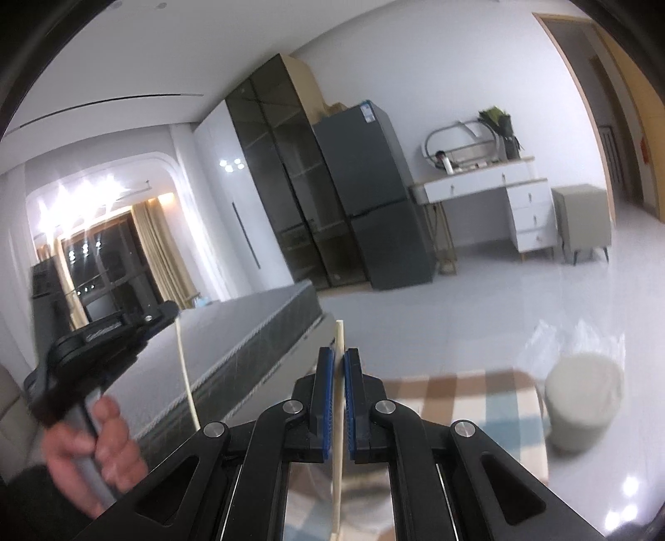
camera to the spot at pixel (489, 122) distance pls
138.5 centimeters

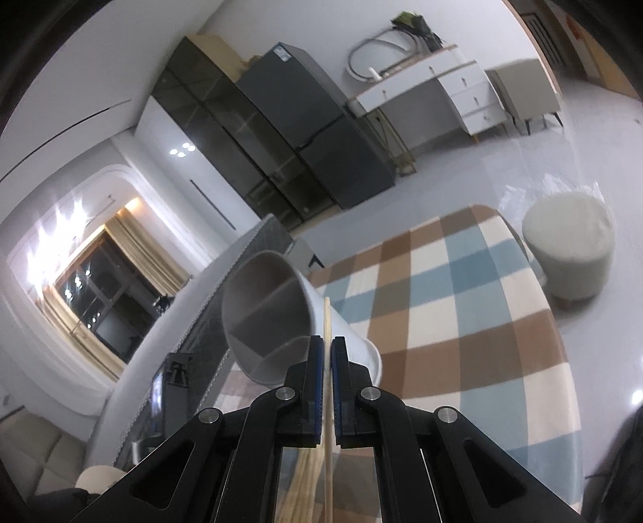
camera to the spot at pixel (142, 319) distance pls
327.9 centimeters

